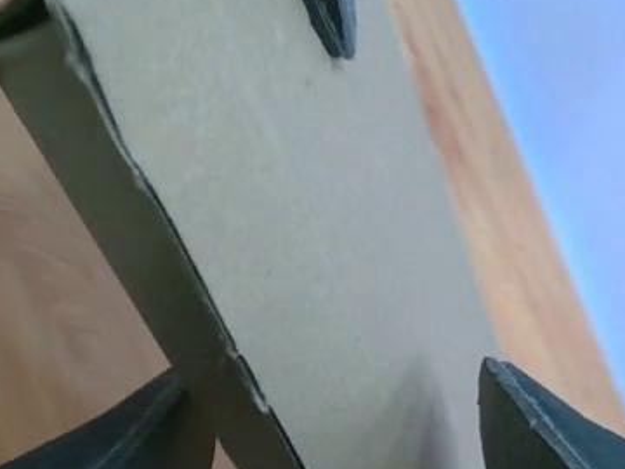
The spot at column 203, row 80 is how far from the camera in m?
~0.093 m

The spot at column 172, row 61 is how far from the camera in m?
~0.087 m

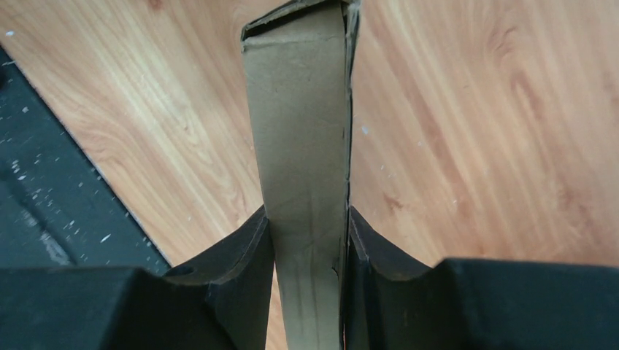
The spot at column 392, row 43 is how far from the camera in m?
~0.267 m

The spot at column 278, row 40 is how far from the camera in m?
~0.091 m

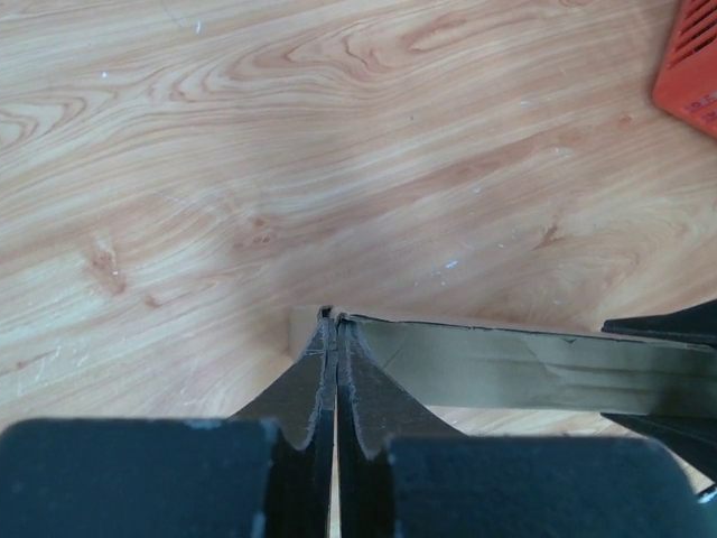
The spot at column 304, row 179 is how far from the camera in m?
~0.303 m

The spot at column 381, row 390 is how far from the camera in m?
~0.092 m

